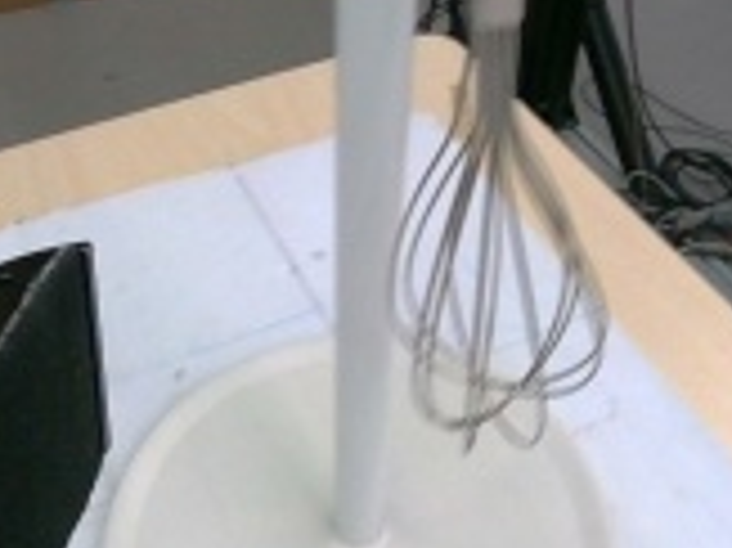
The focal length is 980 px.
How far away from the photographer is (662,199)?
1.499 m

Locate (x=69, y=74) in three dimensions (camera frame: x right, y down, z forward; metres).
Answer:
(-0.545, -0.368, 1.775)

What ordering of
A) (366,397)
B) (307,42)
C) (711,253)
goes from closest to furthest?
1. (366,397)
2. (711,253)
3. (307,42)

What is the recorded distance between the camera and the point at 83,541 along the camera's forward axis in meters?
0.409

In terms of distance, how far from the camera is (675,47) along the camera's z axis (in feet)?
6.059

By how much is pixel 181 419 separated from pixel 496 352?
0.513 feet

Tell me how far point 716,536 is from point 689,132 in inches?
53.57

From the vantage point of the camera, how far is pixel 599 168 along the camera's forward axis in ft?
5.217

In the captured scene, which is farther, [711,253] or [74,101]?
[74,101]

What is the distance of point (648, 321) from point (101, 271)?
0.293m

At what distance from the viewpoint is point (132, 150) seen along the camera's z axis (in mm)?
623

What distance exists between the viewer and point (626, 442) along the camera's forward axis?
0.447m

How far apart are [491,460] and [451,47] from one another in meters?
0.359

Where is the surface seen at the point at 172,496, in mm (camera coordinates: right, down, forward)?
(-82, 94, 412)

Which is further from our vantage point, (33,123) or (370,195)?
(33,123)

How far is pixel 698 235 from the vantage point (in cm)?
145.9

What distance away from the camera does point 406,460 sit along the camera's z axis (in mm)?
426
